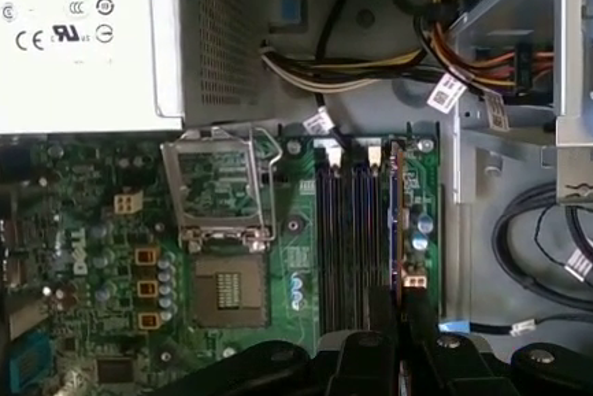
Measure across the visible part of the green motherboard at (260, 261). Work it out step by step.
True size ≈ 22.5 cm
Edge pixels: (44, 289), (438, 239)
Size in the image = √((438 - 44)² + (289 - 239)²) = 397 px
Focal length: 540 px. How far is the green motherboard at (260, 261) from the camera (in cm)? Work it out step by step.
Depth = focal length × true size / size in the image = 540 × 22.5 / 397 = 30.6 cm
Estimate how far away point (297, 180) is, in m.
0.30
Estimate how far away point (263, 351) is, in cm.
11.3
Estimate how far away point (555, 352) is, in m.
0.11
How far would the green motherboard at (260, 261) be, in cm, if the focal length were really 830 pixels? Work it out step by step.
Depth = focal length × true size / size in the image = 830 × 22.5 / 397 = 47.0 cm
